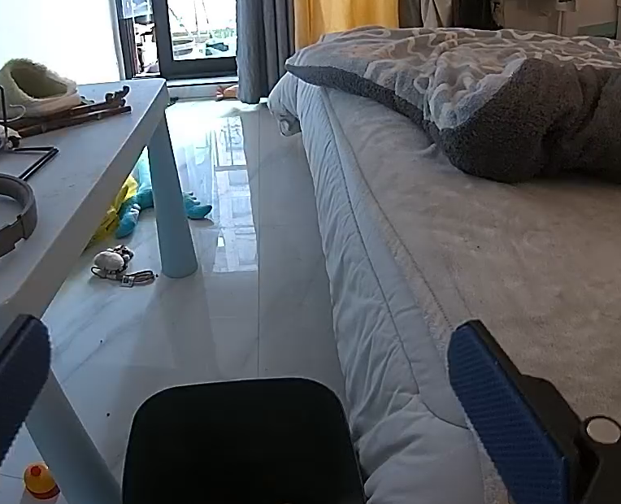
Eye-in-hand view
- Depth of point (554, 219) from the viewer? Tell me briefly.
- The depth is 49.5 cm.
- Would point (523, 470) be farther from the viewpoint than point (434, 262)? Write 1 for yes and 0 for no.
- 0
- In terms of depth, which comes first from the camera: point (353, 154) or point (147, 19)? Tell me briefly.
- Point (353, 154), it seems.
